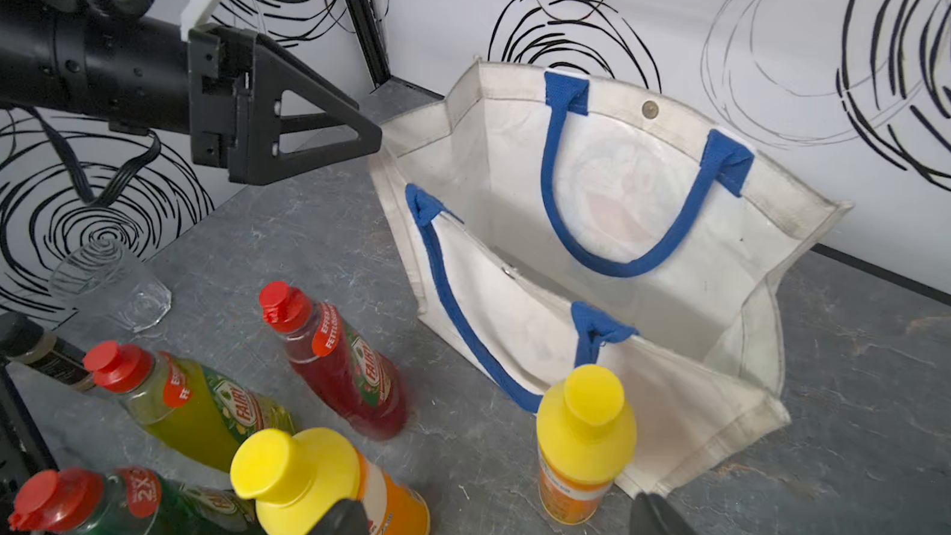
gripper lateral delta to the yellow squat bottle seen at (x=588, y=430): right 4.0 centimeters
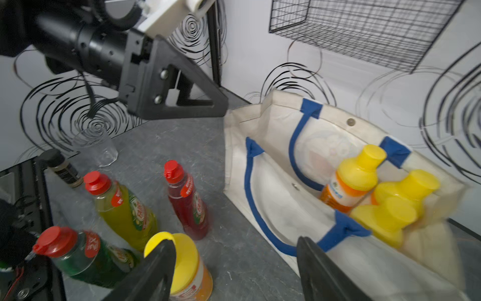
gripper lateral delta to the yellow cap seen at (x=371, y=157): right 18.2 centimeters
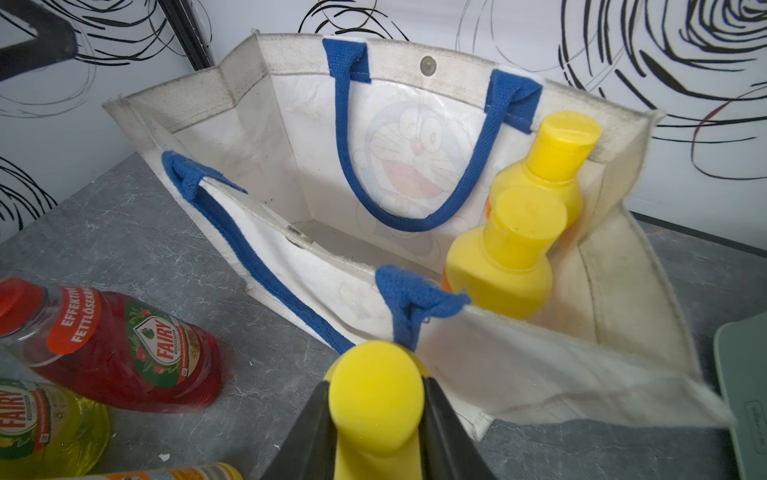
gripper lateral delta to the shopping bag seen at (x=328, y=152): left 5.7 centimeters
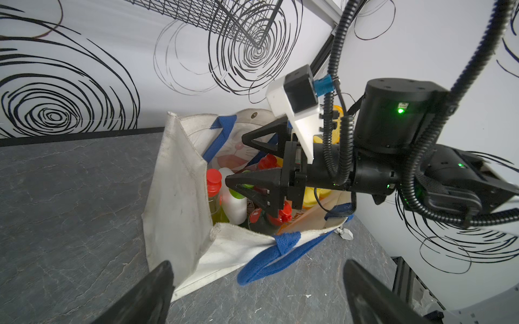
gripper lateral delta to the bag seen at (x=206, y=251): left 4.6 centimeters
